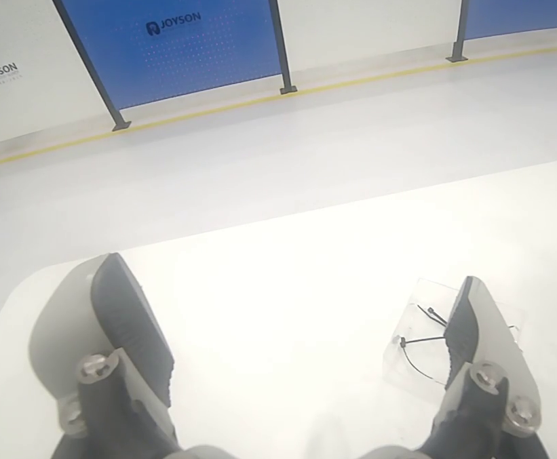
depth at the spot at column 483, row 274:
0.33 metres
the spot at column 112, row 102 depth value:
2.86 metres
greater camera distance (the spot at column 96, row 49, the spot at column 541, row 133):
the spot at column 96, row 49
